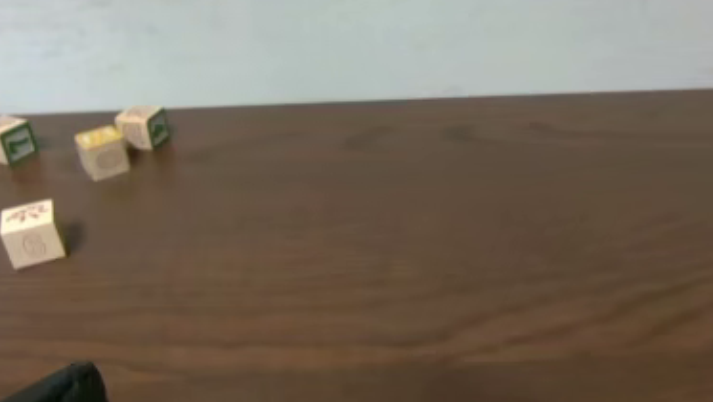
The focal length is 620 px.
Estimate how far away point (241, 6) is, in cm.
55.1
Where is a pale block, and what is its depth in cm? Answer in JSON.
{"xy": [31, 238], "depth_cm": 38.1}
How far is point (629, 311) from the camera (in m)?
0.356
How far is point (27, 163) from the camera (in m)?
0.507
